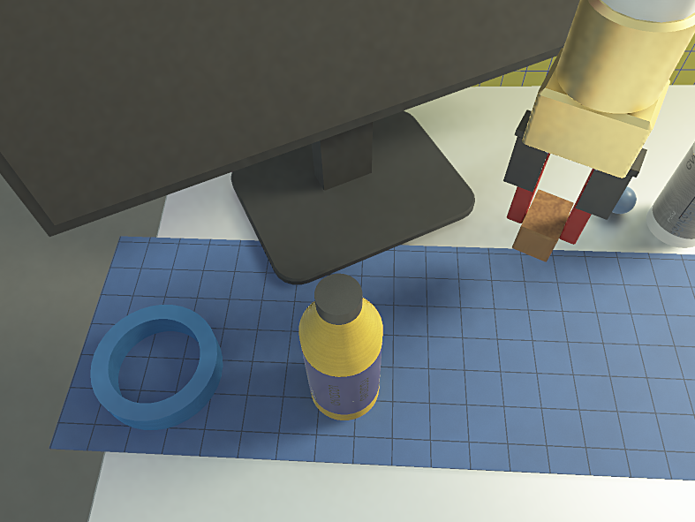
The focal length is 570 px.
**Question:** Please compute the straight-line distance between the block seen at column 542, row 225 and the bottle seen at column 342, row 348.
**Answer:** 0.20m.

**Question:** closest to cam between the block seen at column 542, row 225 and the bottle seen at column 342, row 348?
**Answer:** The bottle.

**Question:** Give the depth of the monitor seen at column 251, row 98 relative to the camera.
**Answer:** 0.45m.

